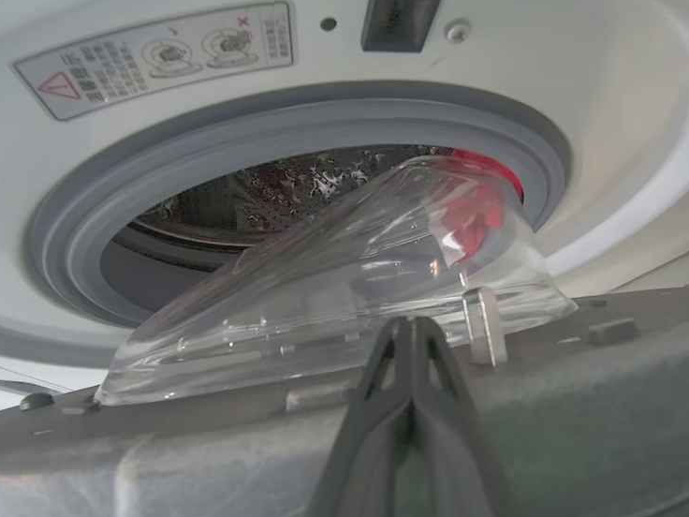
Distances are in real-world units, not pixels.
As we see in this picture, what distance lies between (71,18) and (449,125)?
12.4 cm

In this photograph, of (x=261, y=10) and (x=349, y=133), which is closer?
(x=261, y=10)

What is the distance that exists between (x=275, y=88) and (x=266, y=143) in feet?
0.083

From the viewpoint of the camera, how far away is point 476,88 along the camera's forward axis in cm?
17.1

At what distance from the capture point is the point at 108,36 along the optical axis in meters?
0.138

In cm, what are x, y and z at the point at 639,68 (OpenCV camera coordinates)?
(10.3, -6.7, 15.9)

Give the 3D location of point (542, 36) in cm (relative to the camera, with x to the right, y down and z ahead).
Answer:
(6.2, -6.9, 14.7)

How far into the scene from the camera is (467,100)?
179 mm

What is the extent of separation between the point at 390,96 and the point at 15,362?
31.1 cm

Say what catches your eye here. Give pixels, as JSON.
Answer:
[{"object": "door", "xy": [168, 478]}]

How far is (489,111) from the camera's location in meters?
0.184

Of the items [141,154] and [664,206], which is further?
[664,206]

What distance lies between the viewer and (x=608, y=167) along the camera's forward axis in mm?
224

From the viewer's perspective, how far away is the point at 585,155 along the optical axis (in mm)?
216

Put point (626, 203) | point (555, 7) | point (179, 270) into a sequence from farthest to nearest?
1. point (179, 270)
2. point (626, 203)
3. point (555, 7)

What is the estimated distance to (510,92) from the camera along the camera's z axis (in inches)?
6.84

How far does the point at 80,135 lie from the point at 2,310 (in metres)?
0.166

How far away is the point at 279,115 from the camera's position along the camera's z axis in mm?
175
